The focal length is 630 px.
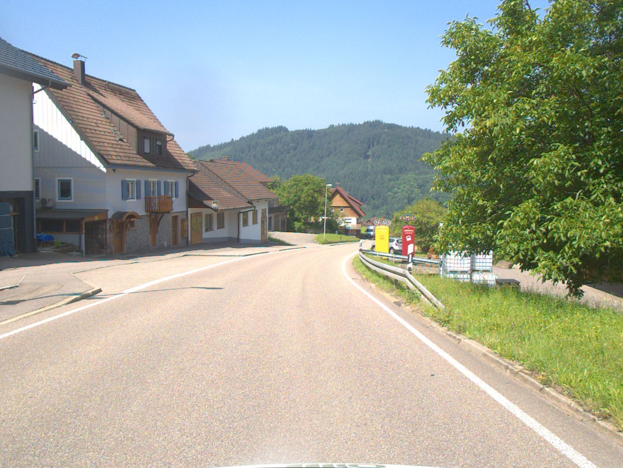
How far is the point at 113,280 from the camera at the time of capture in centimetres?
1824

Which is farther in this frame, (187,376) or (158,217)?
(158,217)

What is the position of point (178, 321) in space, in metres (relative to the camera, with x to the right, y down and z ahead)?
(-2.26, 1.41, 10.60)

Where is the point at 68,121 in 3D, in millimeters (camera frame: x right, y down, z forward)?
(-15154, -6695, 39006)

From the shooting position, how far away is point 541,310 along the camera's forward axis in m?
10.3

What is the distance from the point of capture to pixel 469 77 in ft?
50.2

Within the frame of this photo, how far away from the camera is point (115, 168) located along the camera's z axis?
1563 inches

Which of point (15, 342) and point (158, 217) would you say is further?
point (158, 217)

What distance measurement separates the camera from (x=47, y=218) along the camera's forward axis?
35957mm

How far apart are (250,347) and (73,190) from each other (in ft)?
112

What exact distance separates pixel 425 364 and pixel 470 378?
0.75m

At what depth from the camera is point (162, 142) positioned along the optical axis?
1856 inches

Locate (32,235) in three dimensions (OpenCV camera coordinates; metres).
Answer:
(-14.72, 0.10, 32.94)

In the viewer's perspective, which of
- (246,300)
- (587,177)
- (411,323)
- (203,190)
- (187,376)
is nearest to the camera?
(187,376)

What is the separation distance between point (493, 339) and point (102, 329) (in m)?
5.69

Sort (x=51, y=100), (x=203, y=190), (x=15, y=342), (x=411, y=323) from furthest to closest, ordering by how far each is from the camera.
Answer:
(x=203, y=190), (x=51, y=100), (x=411, y=323), (x=15, y=342)

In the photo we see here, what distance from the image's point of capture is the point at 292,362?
750 centimetres

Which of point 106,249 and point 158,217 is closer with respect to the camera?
point 106,249

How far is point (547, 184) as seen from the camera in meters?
11.7

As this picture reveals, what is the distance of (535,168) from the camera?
12.1 meters

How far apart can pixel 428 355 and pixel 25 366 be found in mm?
4878

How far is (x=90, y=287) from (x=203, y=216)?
4161 cm

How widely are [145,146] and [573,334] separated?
3991cm
